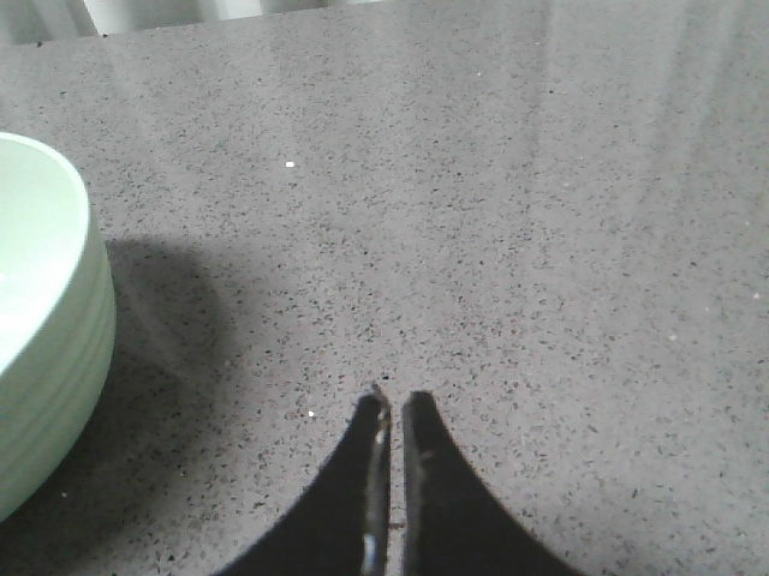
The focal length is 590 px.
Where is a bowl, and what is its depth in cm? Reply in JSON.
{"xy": [42, 348], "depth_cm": 17.8}
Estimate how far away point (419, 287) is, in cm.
30.2
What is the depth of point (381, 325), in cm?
28.7
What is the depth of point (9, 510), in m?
0.20
